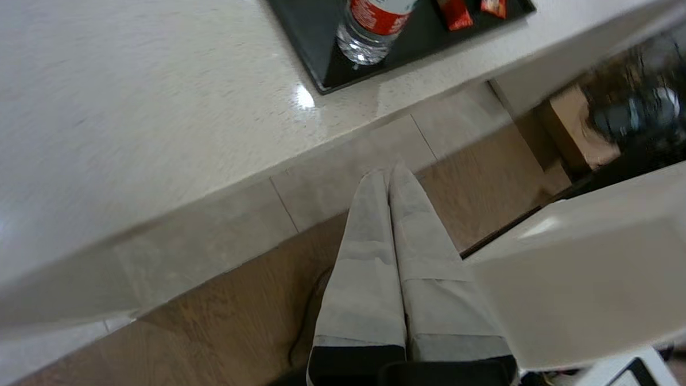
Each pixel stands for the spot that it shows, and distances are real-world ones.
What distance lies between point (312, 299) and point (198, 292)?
1.134 feet

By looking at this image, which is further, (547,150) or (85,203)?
(547,150)

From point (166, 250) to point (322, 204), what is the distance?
498mm

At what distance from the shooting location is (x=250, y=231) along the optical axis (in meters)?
1.19

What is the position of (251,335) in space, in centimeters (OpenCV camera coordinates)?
(-27.7, 43.2, 112.5)

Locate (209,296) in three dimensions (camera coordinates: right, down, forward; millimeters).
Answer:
(-398, 308, 1110)

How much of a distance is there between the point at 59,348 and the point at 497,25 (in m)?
1.24

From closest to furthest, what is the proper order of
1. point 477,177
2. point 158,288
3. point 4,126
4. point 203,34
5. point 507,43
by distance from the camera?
point 4,126 → point 203,34 → point 507,43 → point 158,288 → point 477,177

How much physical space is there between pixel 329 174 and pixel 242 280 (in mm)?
447

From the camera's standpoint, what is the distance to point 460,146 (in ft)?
4.80

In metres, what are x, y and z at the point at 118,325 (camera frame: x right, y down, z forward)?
(-0.615, 0.363, 1.019)

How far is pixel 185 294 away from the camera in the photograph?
1096mm

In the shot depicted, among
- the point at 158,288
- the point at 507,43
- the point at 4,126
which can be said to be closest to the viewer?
the point at 4,126

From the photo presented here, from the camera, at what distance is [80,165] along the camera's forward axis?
350 mm

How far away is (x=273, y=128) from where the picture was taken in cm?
40.9

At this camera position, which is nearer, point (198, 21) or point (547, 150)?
point (198, 21)

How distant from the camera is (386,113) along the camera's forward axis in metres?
0.45

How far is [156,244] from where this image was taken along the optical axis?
109.7cm

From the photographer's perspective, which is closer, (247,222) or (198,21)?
(198,21)

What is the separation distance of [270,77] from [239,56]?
0.131 ft

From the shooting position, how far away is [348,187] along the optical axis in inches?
51.49

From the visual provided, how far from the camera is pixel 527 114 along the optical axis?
5.221ft

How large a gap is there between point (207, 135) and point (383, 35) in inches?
8.22
